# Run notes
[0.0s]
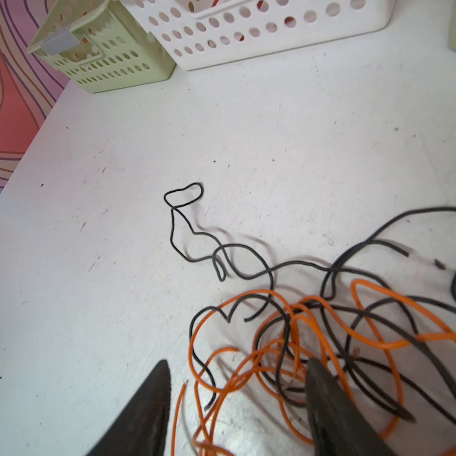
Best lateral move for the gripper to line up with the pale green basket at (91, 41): left.
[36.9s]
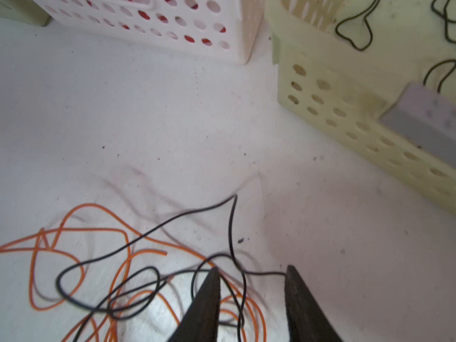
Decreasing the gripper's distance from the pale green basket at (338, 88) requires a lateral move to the right.
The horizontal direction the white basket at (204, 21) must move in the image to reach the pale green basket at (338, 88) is right.
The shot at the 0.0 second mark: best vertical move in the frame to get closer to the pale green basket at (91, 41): up
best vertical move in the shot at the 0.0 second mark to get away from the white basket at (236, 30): down
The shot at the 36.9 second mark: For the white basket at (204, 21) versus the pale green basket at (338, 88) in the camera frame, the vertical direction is up.
